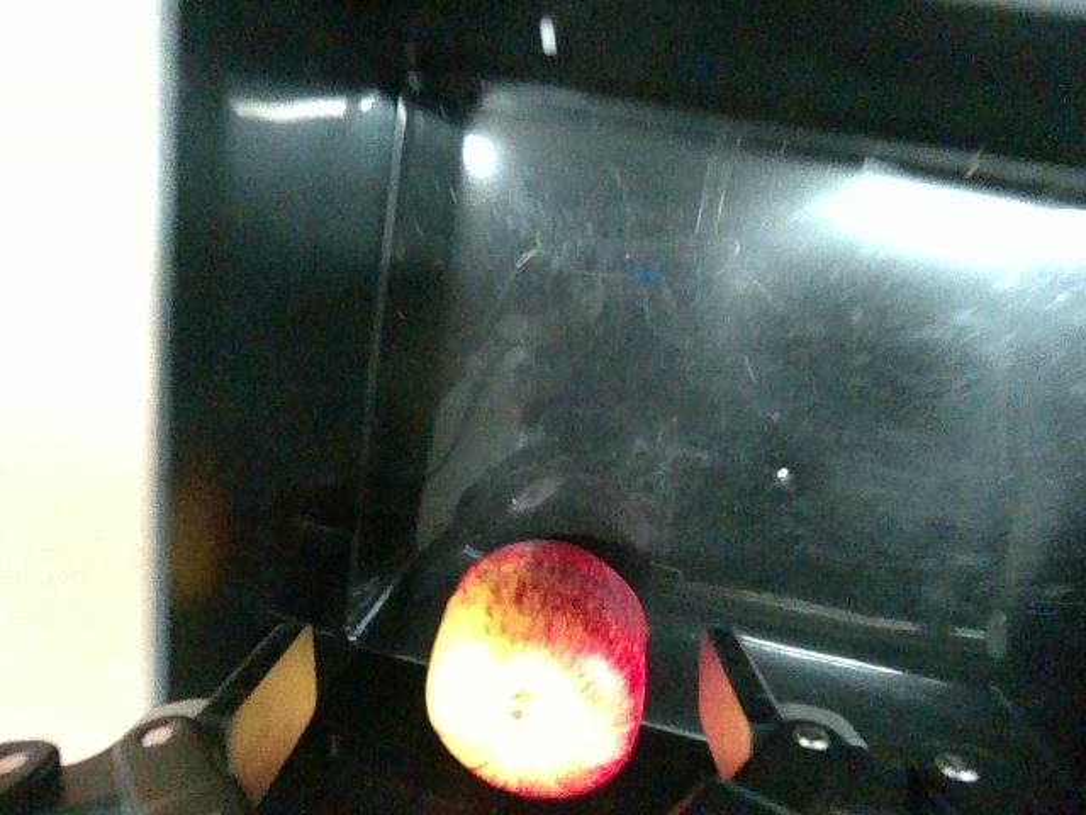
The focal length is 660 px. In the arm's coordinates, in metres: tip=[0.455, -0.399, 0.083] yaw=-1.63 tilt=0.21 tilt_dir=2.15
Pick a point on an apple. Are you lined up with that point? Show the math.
Apple: pixel (537, 657)
Going straight down, the gripper lands at: (533, 596)
Gap right in the image ~ 0.004 m
Gap up in the image ~ -0.013 m
Image right, in the arm's axes = (cos(yaw), sin(yaw)) = (cos(-1.63), sin(-1.63)) = (-0.059, -0.998)
Image up, in the arm's axes = (-sin(yaw), cos(yaw)) = (0.998, -0.059)
Move = gap right * image right + gap up * image up = 0.004 * (-0.059, -0.998) + (-0.013) * (0.998, -0.059) = (-0.013, -0.003) m
Target = tip + move = (0.455, -0.399) + (-0.013, -0.003) = (0.442, -0.402) m
Length of the move = sqrt((-0.013)**2 + (-0.003)**2) = 0.013 m
Lined up (within 0.02 m)? 0.013 < 0.02, so yes
